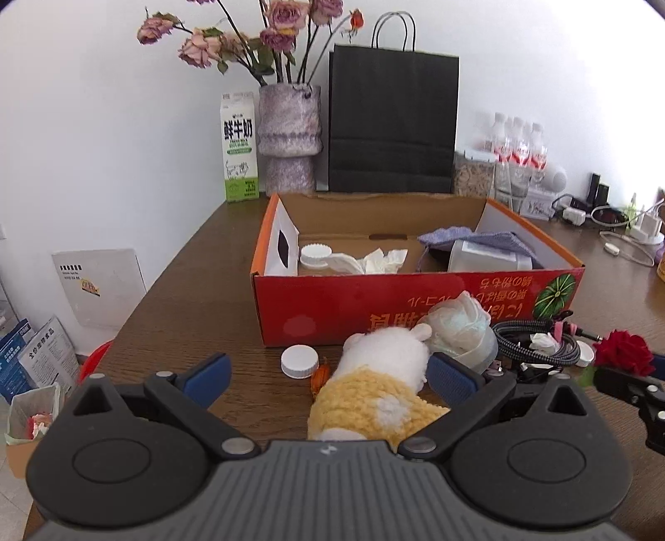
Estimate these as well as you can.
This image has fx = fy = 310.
camera to the white bottle cap seen at x=299, y=362 distance pls
Give it in cm. 23.1
Compute the depth of the box seen at x=332, y=308 in camera coordinates. Give it in cm. 23.3
The black paper bag seen at x=392, y=118 is how far from the camera (cm)? 53.6
what depth is the spot at x=493, y=393 at
Give it in cm. 7.9
So how far is the black paper bag seen at x=392, y=118 from the box seen at x=332, y=308 (cm)? 46.4
Please tell me the depth of the milk carton seen at x=238, y=145 as seen from the camera. Give it in cm. 56.9
What depth would a depth sensor at the camera report for the spot at x=390, y=20 (cm)? 49.5
